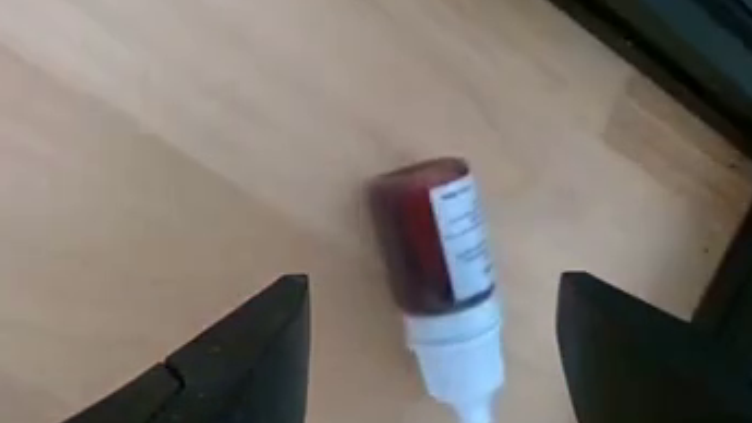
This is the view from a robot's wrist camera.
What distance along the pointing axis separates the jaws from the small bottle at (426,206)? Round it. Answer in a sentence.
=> The small bottle at (426,206) lies ahead of the gripper tips, along the gripper axis, by 1 centimetre.
